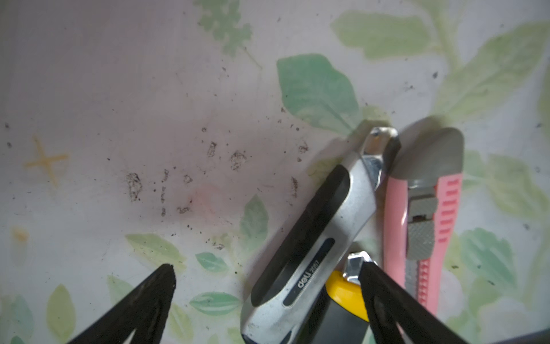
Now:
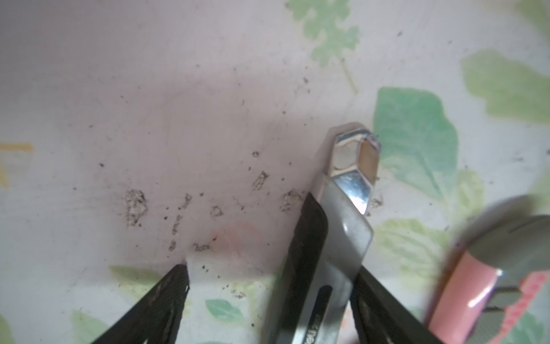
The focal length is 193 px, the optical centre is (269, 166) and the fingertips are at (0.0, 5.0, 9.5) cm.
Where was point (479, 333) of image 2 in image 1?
[416, 245]
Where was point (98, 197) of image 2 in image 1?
[110, 183]
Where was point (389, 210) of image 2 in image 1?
[314, 153]
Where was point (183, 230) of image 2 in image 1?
[168, 197]
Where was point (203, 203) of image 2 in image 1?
[177, 174]
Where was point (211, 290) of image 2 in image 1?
[198, 245]
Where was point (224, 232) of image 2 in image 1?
[196, 195]
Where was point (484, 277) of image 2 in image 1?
[403, 193]
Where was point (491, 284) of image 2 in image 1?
[407, 197]
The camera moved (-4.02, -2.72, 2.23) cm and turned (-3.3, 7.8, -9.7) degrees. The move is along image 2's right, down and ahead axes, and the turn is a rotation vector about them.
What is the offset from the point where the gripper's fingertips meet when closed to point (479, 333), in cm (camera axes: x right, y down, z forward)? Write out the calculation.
In image 1: (416, 245)
Lens distortion: small
With the camera's turn undone = (416, 245) rotated by (3.3, -7.8, 9.7) degrees = (363, 246)
Parallax in x = 363 - 479 = -116 px
Pixels from centre = 363 - 269 = 94 px
Depth = (focal length · move right - pixels from centre · move ahead) / parallax = (193 · (-4.02) - 94 · 2.23) / (-116) = (-775.86 - 209.62) / (-116) = -985.48 / (-116) = 8.5 cm
Right of the camera ≈ 9.3 cm
Down from the camera ≈ 6.9 cm
From the fingertips = (right, down, depth) - fingertips = (9.3, 6.9, 8.5) - (0.0, 5.0, 9.5) = (9.3, 1.9, -1.0) cm
Between the fingers? no
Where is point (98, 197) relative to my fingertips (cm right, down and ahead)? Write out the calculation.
In image 1: (110, 183)
Lens distortion: small
With the camera's turn undone = (110, 183) rotated by (3.3, -7.8, 9.7) degrees = (60, 140)
Parallax in y = 140 - 197 = -57 px
Pixels from centre = 140 - 166 = -26 px
Depth = (focal length · move down - pixels from centre · move ahead) / parallax = (193 · (-2.72) - (-26) · 2.23) / (-57) = (-524.96 - (-57.98)) / (-57) = -466.98 / (-57) = 8.2 cm
Right of the camera = (x - centre x) · depth / focal length = (98 - 269) · 8.2 / 193 = -7.3 cm
Down from the camera = (y - centre y) · depth / focal length = (197 - 166) · 8.2 / 193 = 1.3 cm
From the fingertips = (right, down, depth) - fingertips = (-7.3, 1.3, 8.2) - (0.0, 5.0, 9.5) = (-7.3, -3.7, -1.3) cm
Between the fingers? no
